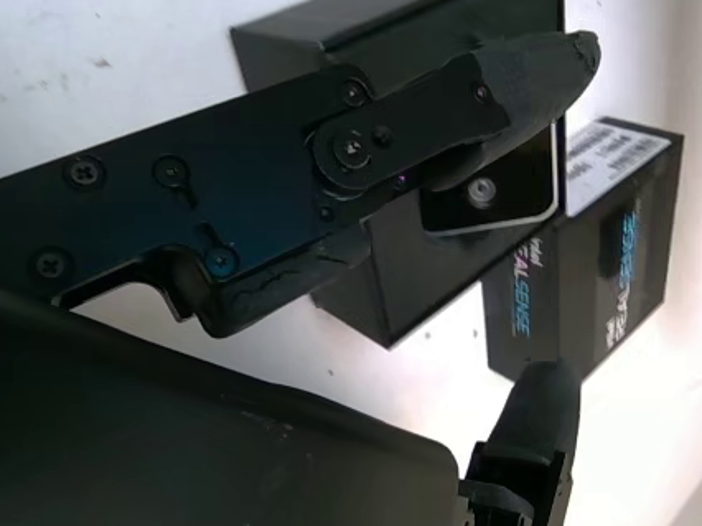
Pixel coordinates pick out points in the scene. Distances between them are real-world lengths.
The direct distance between the spot at pixel (699,490) and the spot at pixel (651,383) works out to 28.7 cm.
The spot at pixel (699,490) appears at a camera distance of 61.9 cm.
The distance separating the spot at pixel (81,104) and the spot at pixel (338,352) is roughly 11.2 cm.
The estimated distance from the spot at pixel (109,61) to the spot at pixel (689,126) is 30.1 cm.
From where the picture was taken, the spot at pixel (109,61) is about 14.8 cm away.
The distance from the camera to the spot at pixel (651,383) comes out to 42.4 cm.
The z-distance from the camera to the spot at pixel (338,352) is 22.1 cm.
The estimated depth of the spot at pixel (617,121) from the camera is 27.5 cm.
